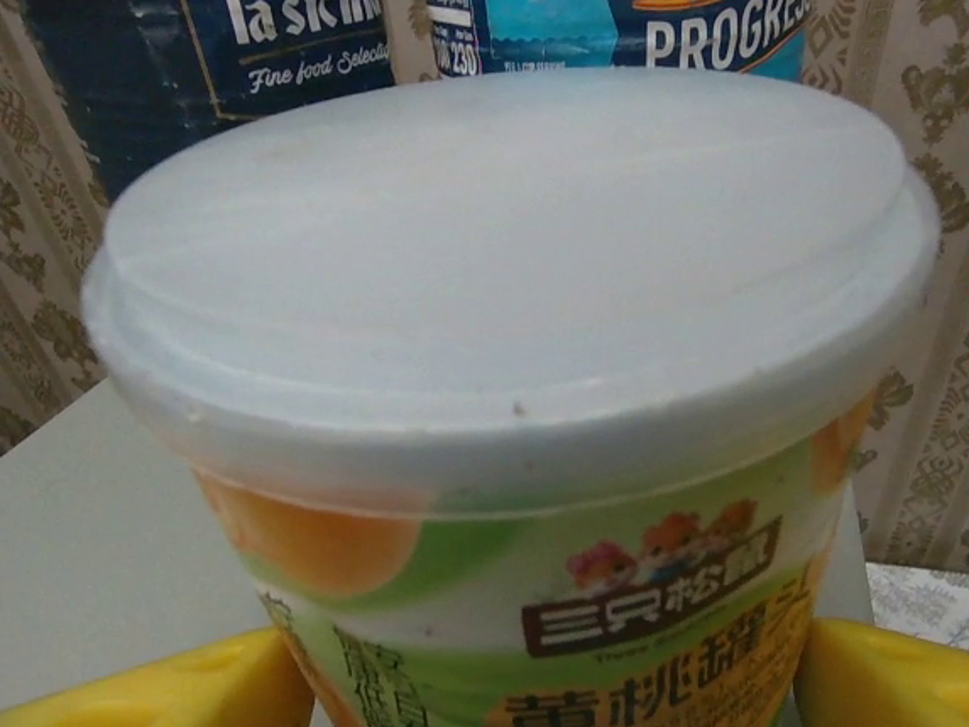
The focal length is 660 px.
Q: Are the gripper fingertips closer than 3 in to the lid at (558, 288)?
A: yes
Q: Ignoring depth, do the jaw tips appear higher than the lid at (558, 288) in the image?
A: no
